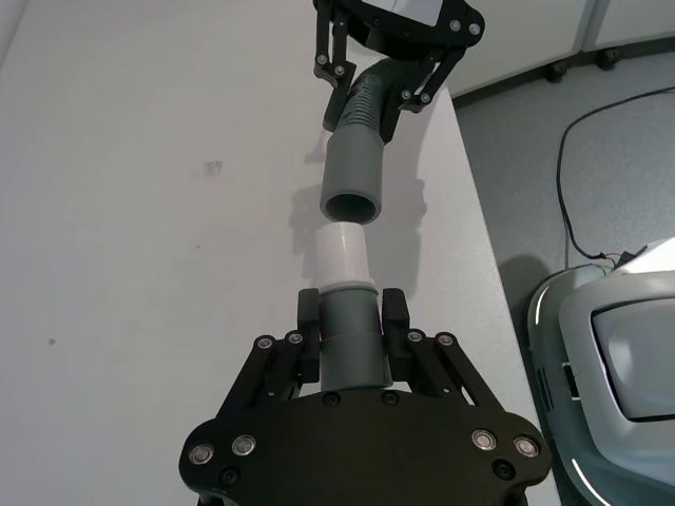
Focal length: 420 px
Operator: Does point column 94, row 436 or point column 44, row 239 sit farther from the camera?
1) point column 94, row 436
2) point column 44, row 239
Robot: 2
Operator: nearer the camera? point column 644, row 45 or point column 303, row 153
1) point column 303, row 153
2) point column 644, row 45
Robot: 1
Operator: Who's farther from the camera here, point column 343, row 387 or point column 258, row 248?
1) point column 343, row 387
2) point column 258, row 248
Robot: 2
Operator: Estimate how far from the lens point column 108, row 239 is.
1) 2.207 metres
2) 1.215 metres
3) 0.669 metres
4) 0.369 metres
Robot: 4
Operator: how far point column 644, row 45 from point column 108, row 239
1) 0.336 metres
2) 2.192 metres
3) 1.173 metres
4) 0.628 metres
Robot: 3
